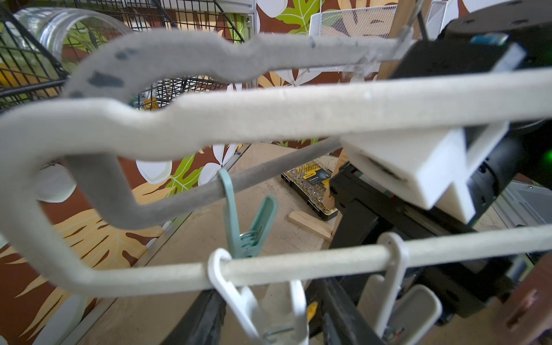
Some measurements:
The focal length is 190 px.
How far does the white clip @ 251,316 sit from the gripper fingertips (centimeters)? around 2.0 cm
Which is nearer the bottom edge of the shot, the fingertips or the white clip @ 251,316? the white clip @ 251,316
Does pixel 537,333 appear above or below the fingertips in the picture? below
